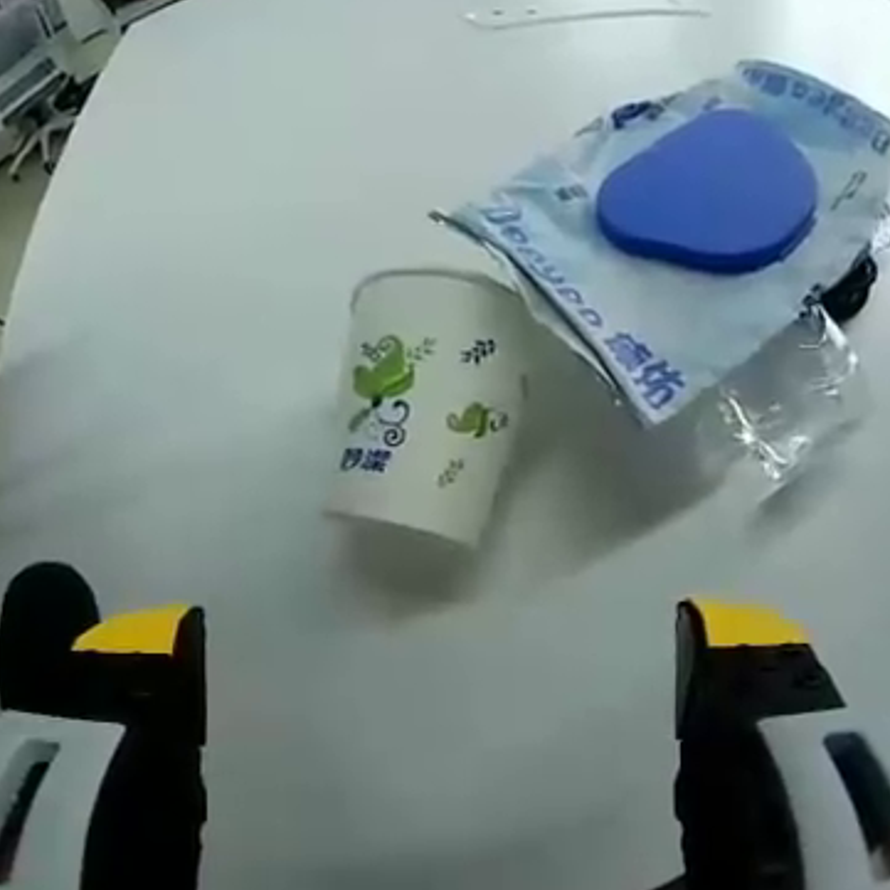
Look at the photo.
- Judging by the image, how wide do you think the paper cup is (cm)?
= 5.6
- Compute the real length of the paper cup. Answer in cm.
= 7.9
